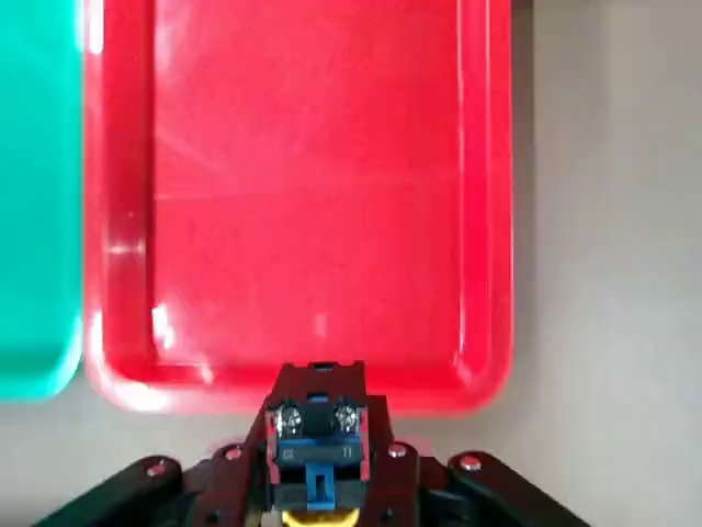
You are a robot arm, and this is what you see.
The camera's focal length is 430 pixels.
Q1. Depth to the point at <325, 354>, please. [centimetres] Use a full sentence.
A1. From where the picture was taken, the point at <325, 354> is about 27.9 centimeters away.

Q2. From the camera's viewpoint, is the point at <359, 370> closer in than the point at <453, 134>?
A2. yes

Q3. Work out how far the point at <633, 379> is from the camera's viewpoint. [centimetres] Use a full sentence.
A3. From where the picture was taken, the point at <633, 379> is about 26.6 centimeters away.

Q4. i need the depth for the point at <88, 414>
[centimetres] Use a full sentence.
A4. From where the picture was taken, the point at <88, 414> is about 29.4 centimeters away.

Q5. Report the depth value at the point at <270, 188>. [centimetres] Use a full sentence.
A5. The point at <270, 188> has a depth from the camera of 28.3 centimeters.

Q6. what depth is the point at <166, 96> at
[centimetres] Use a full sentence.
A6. Along the camera's viewing axis, the point at <166, 96> is 29.0 centimeters out.

